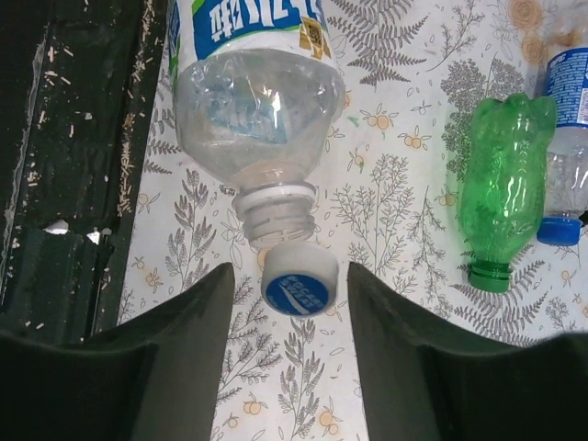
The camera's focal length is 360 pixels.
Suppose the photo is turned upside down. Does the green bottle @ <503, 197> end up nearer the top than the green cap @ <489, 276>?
No.
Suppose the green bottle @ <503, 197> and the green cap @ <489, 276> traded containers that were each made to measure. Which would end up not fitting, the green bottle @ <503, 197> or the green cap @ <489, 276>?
The green bottle.
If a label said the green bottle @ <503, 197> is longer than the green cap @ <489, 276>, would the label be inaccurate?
No.
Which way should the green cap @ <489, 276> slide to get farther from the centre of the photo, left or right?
Right.
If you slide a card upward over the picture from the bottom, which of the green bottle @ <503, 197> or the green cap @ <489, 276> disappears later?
The green bottle.
